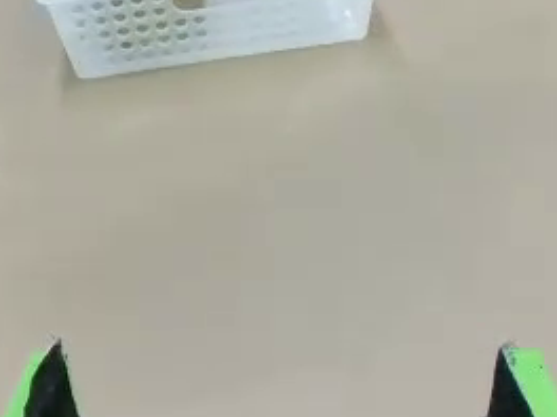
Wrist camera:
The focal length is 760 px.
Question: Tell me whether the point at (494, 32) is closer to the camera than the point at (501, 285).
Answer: no

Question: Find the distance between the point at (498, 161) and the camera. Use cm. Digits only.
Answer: 42.0

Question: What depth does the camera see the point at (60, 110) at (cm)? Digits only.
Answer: 46.0

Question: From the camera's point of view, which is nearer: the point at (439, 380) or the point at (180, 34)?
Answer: point at (439, 380)

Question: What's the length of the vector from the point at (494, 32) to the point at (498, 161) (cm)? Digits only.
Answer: 11.8

